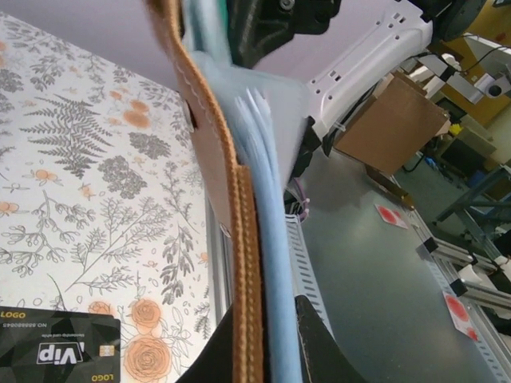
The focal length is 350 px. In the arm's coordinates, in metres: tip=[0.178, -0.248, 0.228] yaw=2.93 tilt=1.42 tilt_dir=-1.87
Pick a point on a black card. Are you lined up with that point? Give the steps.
Black card: at (5, 314)
Where the gripper would land if it went straight down: below the picture
Error right in the picture ~ -0.100 m
Error up in the picture ~ 0.094 m
Picture right, in the arm's axes = (cos(yaw), sin(yaw)) = (cos(2.93), sin(2.93)) = (-0.978, 0.210)
Picture up, in the arm's axes = (-sin(yaw), cos(yaw)) = (-0.210, -0.978)
Move = error right * picture right + error up * picture up = -0.100 * (-0.978, 0.210) + 0.094 * (-0.210, -0.978) = (0.078, -0.113) m
Target = tip + move = (0.178, -0.248) + (0.078, -0.113) = (0.256, -0.361) m
Length of the move = sqrt(0.078**2 + (-0.113)**2) = 0.137 m
Lined up (within 0.02 m)? 0.137 >= 0.02, so no
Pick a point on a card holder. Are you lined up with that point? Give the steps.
Card holder: at (247, 367)
Where the gripper would land if it went straight down: below the picture
Error right in the picture ~ -0.014 m
Error up in the picture ~ -0.025 m (measured in the arm's xy plane; from this camera angle, the point appears above the landing spot)
Picture right, in the arm's axes = (cos(yaw), sin(yaw)) = (cos(2.93), sin(2.93)) = (-0.978, 0.210)
Picture up, in the arm's axes = (-sin(yaw), cos(yaw)) = (-0.210, -0.978)
Move = error right * picture right + error up * picture up = -0.014 * (-0.978, 0.210) + (-0.025) * (-0.210, -0.978) = (0.019, 0.022) m
Target = tip + move = (0.178, -0.248) + (0.019, 0.022) = (0.197, -0.226) m
Length of the move = sqrt(0.019**2 + 0.022**2) = 0.029 m
Lined up (within 0.02 m)? 0.029 >= 0.02, so no
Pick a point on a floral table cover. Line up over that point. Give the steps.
Floral table cover: at (66, 230)
Where the gripper would land if it went straight down: below the picture
Error right in the picture ~ -0.100 m
Error up in the picture ~ 0.187 m
Picture right, in the arm's axes = (cos(yaw), sin(yaw)) = (cos(2.93), sin(2.93)) = (-0.978, 0.210)
Picture up, in the arm's axes = (-sin(yaw), cos(yaw)) = (-0.210, -0.978)
Move = error right * picture right + error up * picture up = -0.100 * (-0.978, 0.210) + 0.187 * (-0.210, -0.978) = (0.059, -0.204) m
Target = tip + move = (0.178, -0.248) + (0.059, -0.204) = (0.237, -0.452) m
Length of the move = sqrt(0.059**2 + (-0.204)**2) = 0.212 m
Lined up to begin with (within 0.02 m)? 0.212 >= 0.02, so no
